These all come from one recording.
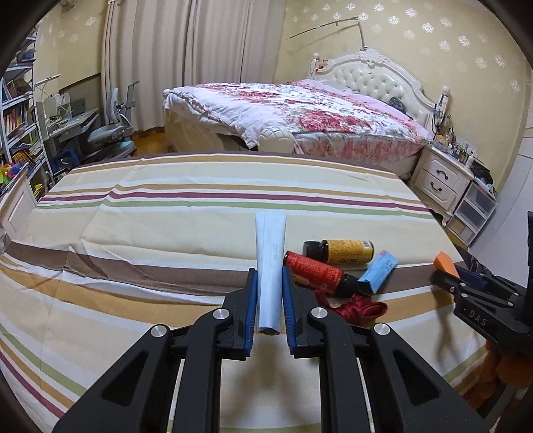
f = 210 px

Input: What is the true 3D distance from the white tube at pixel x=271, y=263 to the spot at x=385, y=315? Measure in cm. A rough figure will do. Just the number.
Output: 13
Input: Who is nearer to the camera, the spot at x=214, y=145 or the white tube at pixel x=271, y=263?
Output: white tube at pixel x=271, y=263
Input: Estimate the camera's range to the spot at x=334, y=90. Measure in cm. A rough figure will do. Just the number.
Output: 178
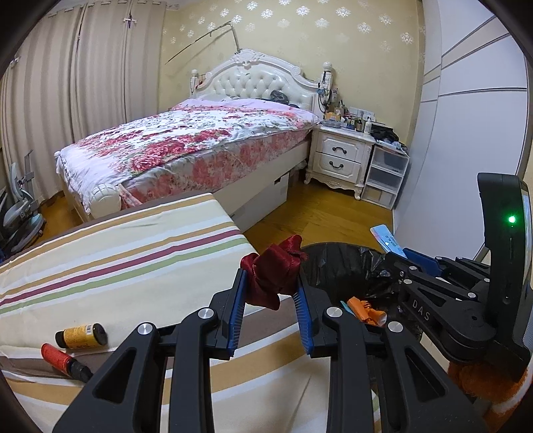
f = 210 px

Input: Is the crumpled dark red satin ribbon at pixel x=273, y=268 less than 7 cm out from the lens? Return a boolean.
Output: False
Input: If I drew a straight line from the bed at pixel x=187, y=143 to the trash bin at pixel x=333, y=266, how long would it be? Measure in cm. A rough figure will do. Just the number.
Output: 65
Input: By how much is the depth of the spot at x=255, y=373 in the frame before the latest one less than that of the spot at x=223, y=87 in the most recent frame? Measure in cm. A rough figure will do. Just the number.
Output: 196
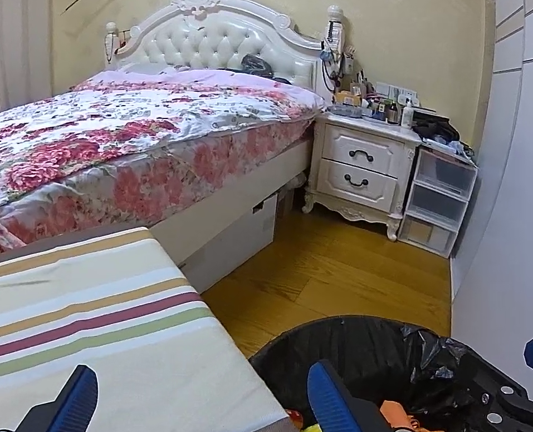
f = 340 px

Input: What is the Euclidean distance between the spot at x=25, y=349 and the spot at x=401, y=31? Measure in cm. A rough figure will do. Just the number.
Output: 220
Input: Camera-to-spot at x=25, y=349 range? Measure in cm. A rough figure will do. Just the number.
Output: 18
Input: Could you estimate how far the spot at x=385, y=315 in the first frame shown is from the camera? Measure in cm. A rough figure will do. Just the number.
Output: 15
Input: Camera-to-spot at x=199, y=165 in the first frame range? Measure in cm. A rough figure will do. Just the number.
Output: 32
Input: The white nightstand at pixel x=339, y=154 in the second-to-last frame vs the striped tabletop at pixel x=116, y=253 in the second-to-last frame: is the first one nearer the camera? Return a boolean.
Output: False
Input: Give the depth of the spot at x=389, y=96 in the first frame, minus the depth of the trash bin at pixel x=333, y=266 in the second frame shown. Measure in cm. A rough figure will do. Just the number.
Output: 124
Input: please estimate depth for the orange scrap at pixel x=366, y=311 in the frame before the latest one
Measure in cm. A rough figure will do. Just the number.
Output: 32
